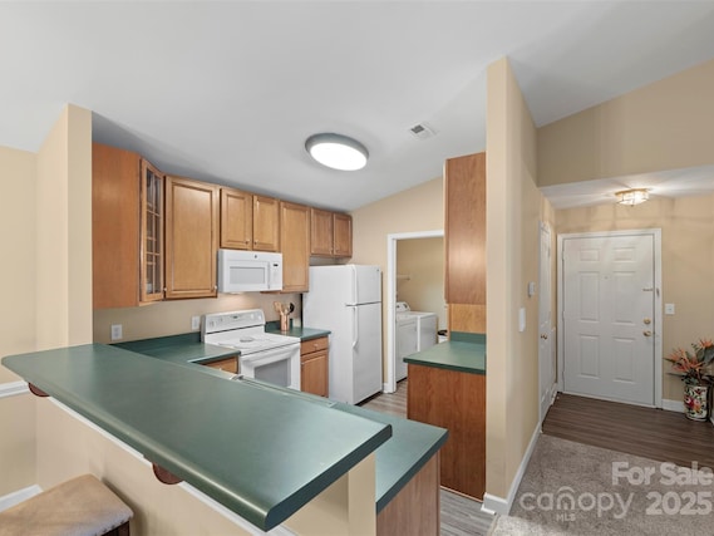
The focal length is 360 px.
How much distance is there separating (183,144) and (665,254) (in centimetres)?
472

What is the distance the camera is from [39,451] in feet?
7.15

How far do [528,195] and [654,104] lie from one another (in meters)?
1.04

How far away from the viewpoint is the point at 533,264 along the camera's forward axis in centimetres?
305

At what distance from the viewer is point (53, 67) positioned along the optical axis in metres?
1.64

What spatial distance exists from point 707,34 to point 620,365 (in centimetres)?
324

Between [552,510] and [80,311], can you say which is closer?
[80,311]

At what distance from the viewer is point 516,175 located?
2.38 meters

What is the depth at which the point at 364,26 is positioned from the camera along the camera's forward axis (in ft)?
5.52

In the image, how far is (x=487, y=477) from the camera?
225 cm

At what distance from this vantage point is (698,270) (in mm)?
3774

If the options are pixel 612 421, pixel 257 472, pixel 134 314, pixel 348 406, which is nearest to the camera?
pixel 257 472

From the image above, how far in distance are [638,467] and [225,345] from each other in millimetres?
3348

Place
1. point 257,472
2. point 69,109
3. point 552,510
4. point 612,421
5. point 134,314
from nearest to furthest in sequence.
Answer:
point 257,472
point 69,109
point 552,510
point 134,314
point 612,421

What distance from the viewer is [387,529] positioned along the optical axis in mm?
1077

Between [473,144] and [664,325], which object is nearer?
[473,144]

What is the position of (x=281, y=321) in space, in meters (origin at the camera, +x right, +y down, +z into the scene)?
(-0.84, 0.60, 3.96)

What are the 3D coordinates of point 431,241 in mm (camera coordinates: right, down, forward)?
(1207, -435, 6023)

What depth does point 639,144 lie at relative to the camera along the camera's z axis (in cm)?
276

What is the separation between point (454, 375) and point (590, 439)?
1.74 metres

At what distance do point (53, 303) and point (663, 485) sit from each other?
4.10m

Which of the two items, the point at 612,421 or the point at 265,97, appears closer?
the point at 265,97

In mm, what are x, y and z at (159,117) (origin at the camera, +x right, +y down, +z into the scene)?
(-1209, -921, 2154)
